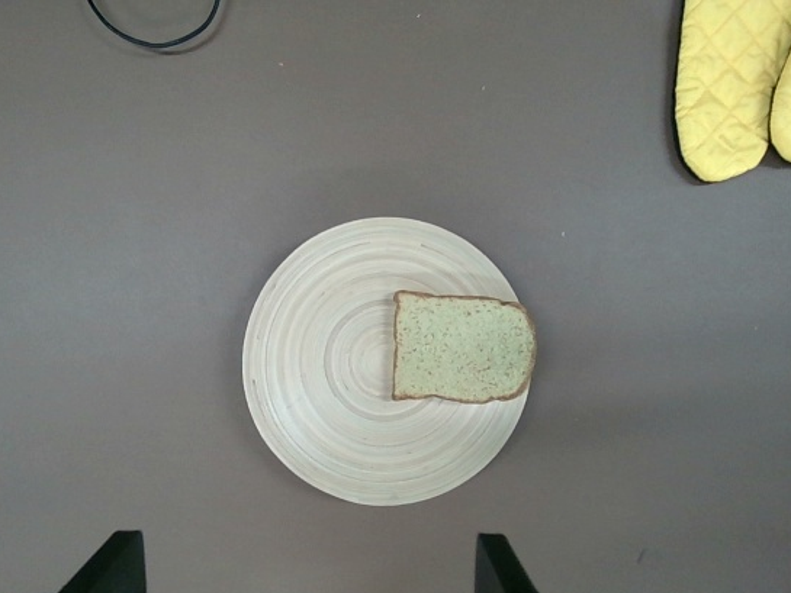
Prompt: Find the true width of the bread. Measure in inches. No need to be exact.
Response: My estimate is 6 inches.

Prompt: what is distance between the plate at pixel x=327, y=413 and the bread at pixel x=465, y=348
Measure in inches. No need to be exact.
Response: Around 6 inches, point to point.

